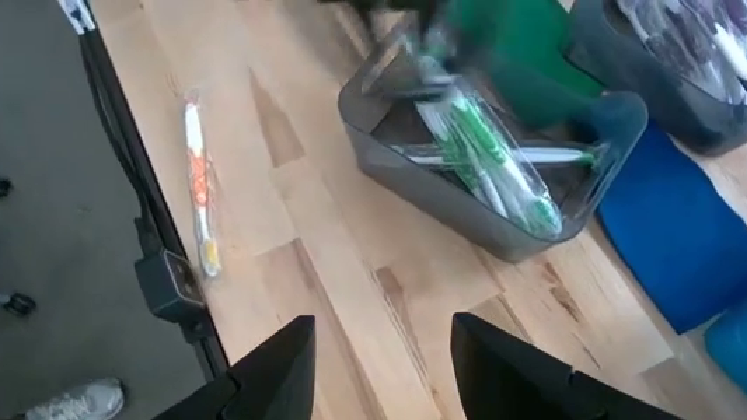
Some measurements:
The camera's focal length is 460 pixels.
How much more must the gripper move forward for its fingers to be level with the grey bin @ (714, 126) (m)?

0.283m.

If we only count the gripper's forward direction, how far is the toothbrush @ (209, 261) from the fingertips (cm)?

26.7cm.

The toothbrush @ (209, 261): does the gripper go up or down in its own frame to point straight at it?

Down.

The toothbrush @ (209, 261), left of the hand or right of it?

Left.

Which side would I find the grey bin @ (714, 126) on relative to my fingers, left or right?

Right.

